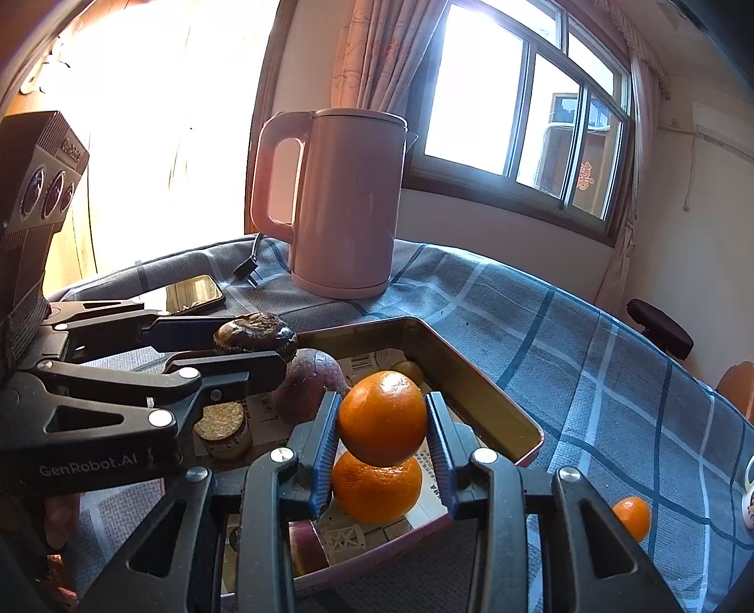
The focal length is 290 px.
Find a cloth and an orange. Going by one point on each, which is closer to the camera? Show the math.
Cloth: at (616, 407), depth ≈ 22.6 cm
Orange: at (383, 413), depth ≈ 9.7 cm
Compare the depths: 9.7 < 22.6
Closer: orange
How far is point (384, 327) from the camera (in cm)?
23.2
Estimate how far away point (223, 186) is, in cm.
85.4
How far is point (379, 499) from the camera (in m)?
0.12
